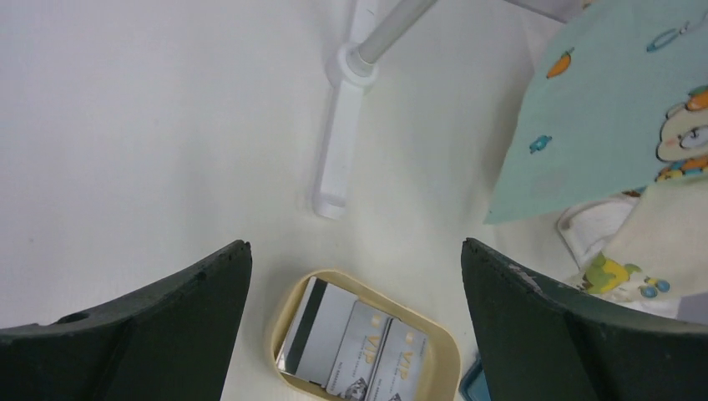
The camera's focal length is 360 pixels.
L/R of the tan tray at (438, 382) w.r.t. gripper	right
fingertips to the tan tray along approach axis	0.4 inches
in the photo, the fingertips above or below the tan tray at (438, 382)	above
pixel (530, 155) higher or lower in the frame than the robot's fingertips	higher
